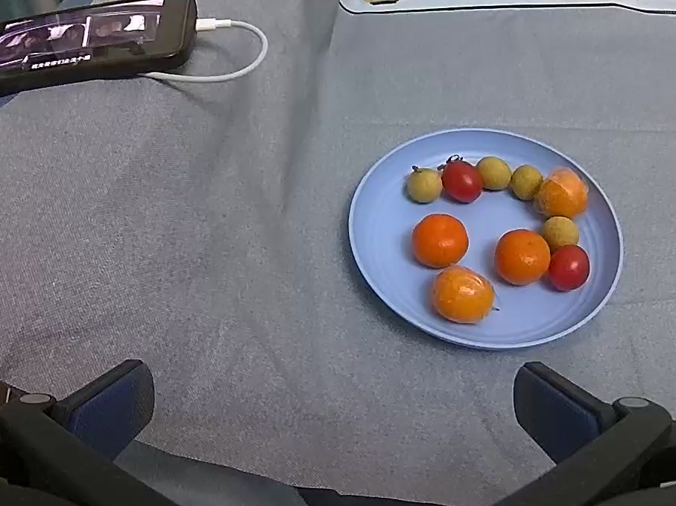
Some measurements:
Suppose a robot drags the black phone @ (78, 45) a little to the left. Relative to the image, is that toward the centre or away from the centre?

away from the centre

If a gripper meant to grasp the leftmost of the black phone @ (78, 45) or the oranges @ (462, 295) in the image slipped onto the other one, which did it end up grasping?

the oranges

Using screen coordinates where y increases downward, is the dy needed to move a cursor from the black phone @ (78, 45) to the oranges @ (462, 295) negative or positive?

positive

